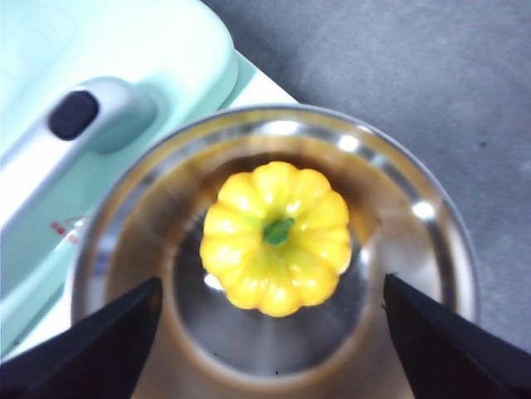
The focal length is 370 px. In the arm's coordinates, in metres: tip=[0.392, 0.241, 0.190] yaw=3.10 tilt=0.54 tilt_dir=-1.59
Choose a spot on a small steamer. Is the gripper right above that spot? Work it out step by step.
Small steamer: at (415, 216)
Spot straight below the gripper: (274, 280)
Error right in the picture ≈ 0.056 m
Error up in the picture ≈ 0.027 m
Picture right, in the arm's axes = (cos(yaw), sin(yaw)) = (cos(3.10), sin(3.10)) = (-0.999, 0.042)
Picture up, in the arm's axes = (-sin(yaw), cos(yaw)) = (-0.042, -0.999)
Move = error right × picture right + error up × picture up = 0.056 × (-0.999, 0.042) + 0.027 × (-0.042, -0.999) = (-0.057, -0.025) m
Goal = tip + move = (0.392, 0.241) + (-0.057, -0.025) = (0.335, 0.216) m
Length of the move = √((-0.057)² + (-0.025)²) = 0.062 m
Lined up (within 0.02 m)? 0.062 ≥ 0.02, so no
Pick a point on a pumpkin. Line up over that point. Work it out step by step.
Pumpkin: at (275, 238)
Spot straight below the gripper: (274, 280)
Error right in the picture ≈ 0.000 m
Error up in the picture ≈ 0.019 m
Picture right, in the arm's axes = (cos(yaw), sin(yaw)) = (cos(3.10), sin(3.10)) = (-0.999, 0.042)
Picture up, in the arm's axes = (-sin(yaw), cos(yaw)) = (-0.042, -0.999)
Move = error right × picture right + error up × picture up = 0.000 × (-0.999, 0.042) + 0.019 × (-0.042, -0.999) = (-0.001, -0.019) m
Goal = tip + move = (0.392, 0.241) + (-0.001, -0.019) = (0.391, 0.222) m
Length of the move = √((-0.001)² + (-0.019)²) = 0.019 m
Already lined up (within 0.02 m)? 0.019 < 0.02, so yes
